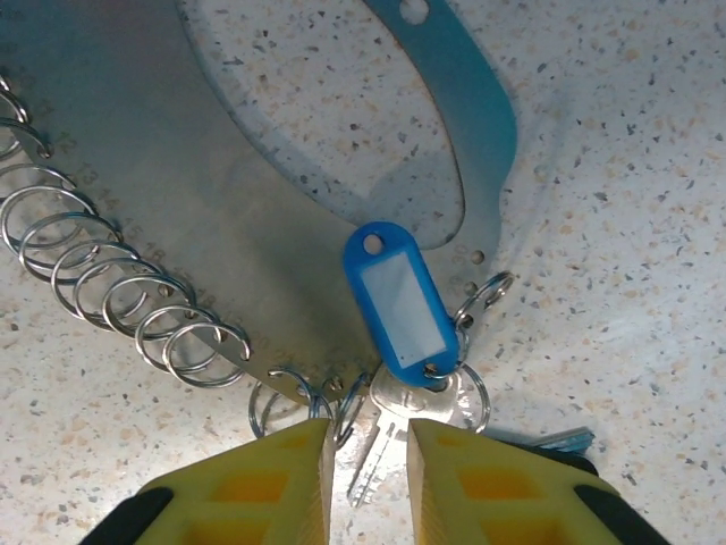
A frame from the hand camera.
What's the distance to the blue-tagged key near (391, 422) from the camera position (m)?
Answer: 0.135
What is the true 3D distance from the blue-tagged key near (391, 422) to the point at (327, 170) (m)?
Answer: 0.078
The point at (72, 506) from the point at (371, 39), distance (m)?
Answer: 0.161
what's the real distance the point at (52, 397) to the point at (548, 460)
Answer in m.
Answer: 0.131
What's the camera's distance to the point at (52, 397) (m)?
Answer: 0.125
